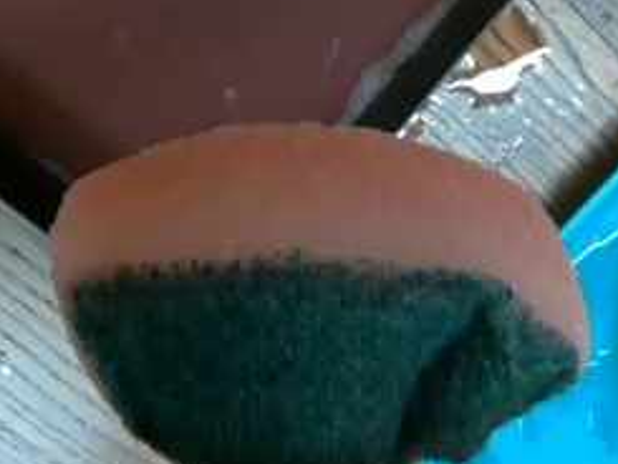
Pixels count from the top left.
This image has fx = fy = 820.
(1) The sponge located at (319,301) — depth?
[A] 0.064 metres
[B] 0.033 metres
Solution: [A] 0.064 metres
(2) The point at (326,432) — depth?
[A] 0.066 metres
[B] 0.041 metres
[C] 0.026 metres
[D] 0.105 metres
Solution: [A] 0.066 metres
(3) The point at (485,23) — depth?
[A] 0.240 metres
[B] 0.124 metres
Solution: [A] 0.240 metres
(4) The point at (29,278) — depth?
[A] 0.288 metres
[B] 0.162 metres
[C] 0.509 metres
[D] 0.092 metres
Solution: [A] 0.288 metres
